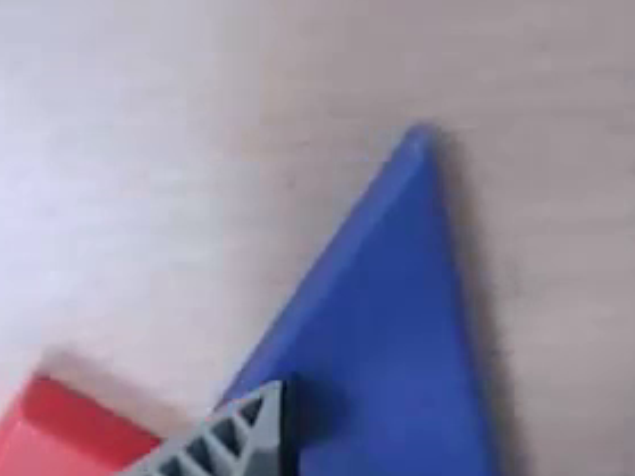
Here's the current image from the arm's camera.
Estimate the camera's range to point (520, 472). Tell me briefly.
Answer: 13 cm from the camera.
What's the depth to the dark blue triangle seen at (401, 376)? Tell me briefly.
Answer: 12 cm or so.
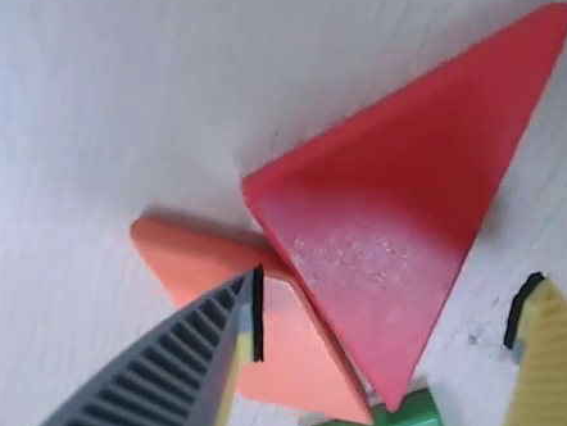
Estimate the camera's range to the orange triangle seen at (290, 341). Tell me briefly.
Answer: 13 cm from the camera.
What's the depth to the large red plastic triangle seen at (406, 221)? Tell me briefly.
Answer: 12 cm or so.
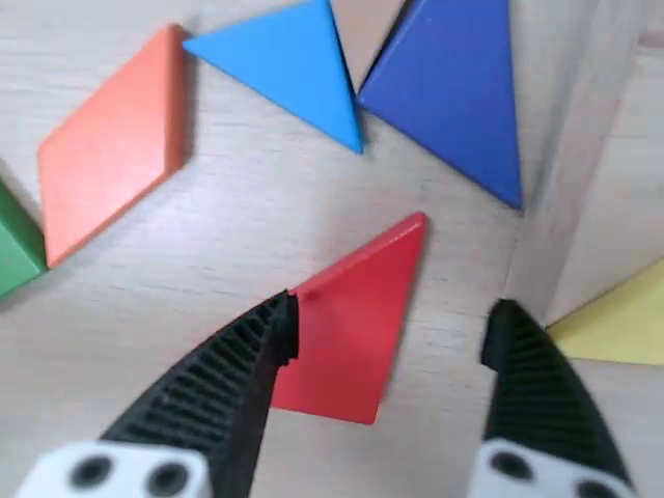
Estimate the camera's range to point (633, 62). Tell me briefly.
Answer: 10 cm from the camera.
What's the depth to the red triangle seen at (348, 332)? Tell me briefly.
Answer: 14 cm or so.
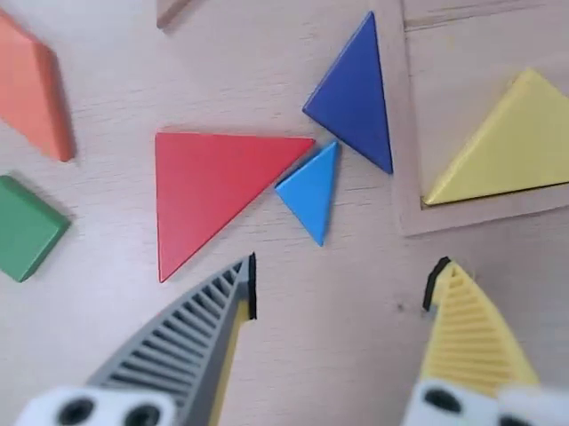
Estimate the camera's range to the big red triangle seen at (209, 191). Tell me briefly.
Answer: 18 cm from the camera.
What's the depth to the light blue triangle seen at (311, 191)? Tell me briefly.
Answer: 18 cm or so.
